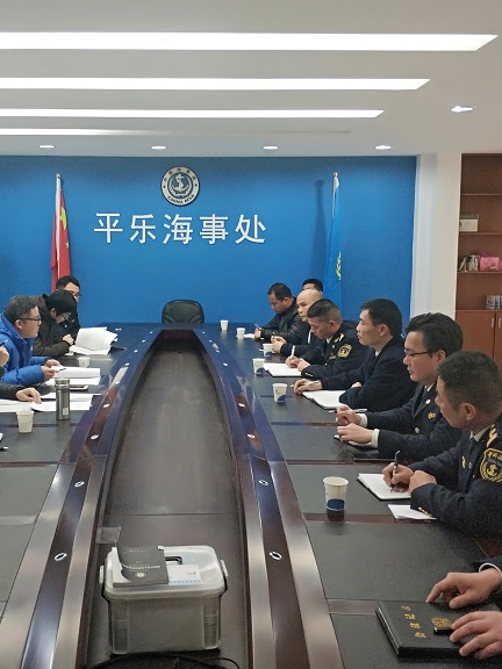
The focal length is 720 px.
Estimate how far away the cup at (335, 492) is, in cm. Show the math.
Edges: (335, 476), (336, 512)
Physical span ≈ 11.1 cm
Span in the image = √((336 - 335)² + (512 - 476)²) = 36 px
Depth = focal length · physical span / span in the image = 720 · 11.1 / 36 = 222.0 cm
